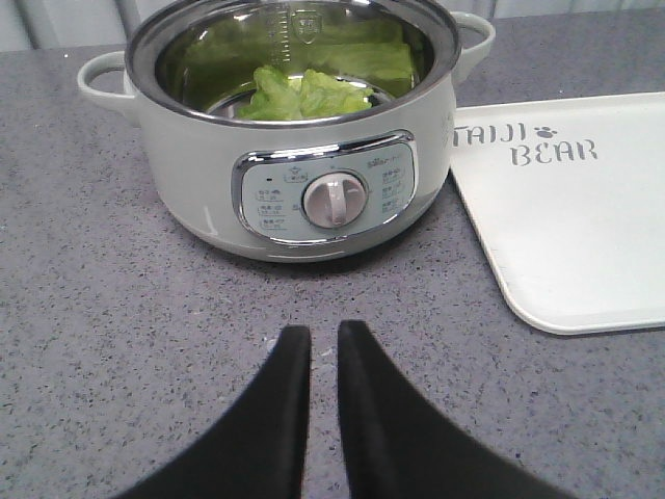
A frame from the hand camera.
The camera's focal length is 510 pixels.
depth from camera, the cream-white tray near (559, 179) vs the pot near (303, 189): farther
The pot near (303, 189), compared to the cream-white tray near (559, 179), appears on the left side in the image.
